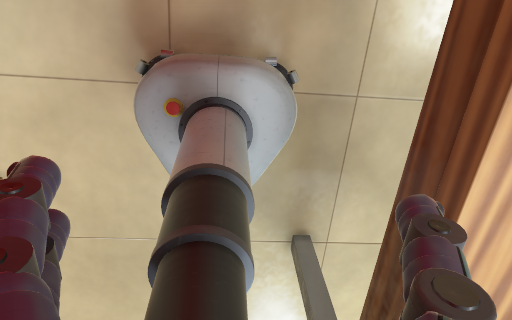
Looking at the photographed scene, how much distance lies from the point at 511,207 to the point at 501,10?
21.3 cm

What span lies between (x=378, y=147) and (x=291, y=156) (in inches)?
12.16

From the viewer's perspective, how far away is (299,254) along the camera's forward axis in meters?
1.267

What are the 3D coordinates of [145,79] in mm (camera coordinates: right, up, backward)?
(-261, 190, -824)

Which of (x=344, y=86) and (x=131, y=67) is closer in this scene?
(x=131, y=67)

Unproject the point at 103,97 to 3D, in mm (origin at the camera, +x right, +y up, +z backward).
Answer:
(-476, 195, -1086)

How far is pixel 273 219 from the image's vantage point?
133.1cm

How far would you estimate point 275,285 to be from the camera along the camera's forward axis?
4.857 feet

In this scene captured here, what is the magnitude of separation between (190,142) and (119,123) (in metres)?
0.567

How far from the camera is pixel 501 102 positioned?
34.1 cm

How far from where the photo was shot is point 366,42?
106.6 cm

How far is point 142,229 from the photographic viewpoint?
1.311 m

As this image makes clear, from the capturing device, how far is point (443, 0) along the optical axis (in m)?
1.028

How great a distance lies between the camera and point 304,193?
4.229 feet

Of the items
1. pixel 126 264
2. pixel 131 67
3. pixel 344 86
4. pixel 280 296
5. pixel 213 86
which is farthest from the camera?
pixel 280 296

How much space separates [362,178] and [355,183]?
0.031 metres

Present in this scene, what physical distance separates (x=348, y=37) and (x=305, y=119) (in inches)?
11.16

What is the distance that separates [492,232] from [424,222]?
409mm

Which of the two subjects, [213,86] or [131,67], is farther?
[131,67]

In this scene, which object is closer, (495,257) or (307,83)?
(495,257)

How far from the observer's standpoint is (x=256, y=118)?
2.873ft

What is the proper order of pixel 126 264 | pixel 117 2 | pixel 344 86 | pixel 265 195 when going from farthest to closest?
pixel 126 264 → pixel 265 195 → pixel 344 86 → pixel 117 2

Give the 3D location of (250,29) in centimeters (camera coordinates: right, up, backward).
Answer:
(-1.6, 38.5, -102.7)
